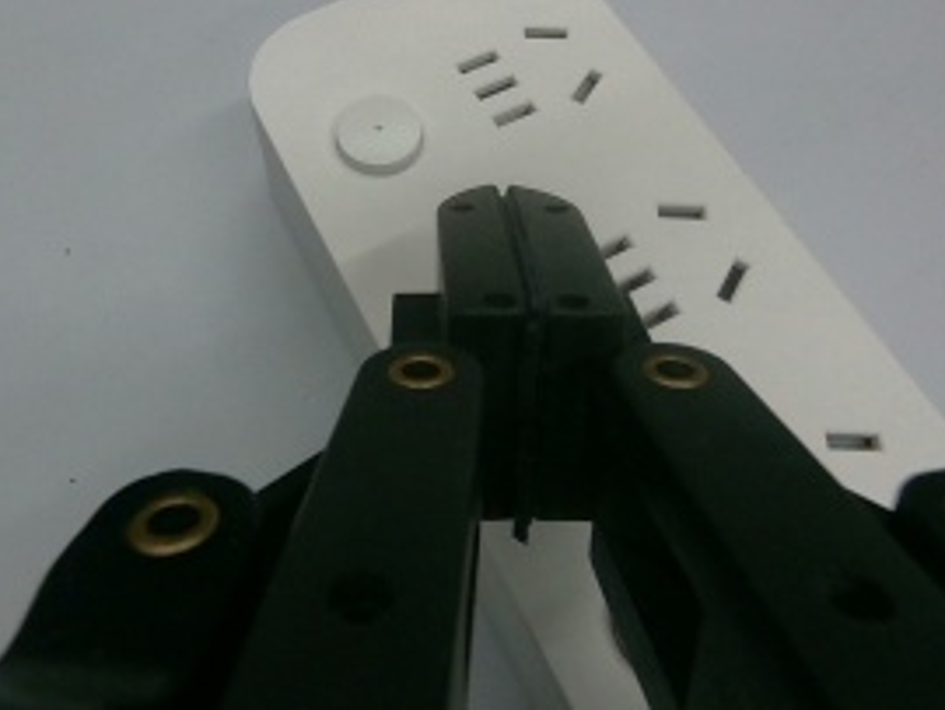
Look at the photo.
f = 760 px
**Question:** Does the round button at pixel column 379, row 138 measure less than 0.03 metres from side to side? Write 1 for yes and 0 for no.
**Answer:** 1

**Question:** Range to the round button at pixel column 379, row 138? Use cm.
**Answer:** About 12.4 centimetres.

